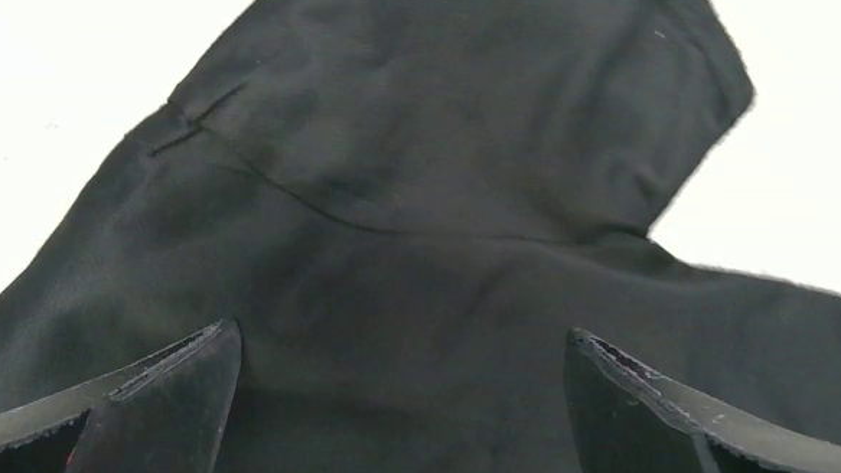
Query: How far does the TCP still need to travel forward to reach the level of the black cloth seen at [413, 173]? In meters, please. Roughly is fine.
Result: ~0.06 m
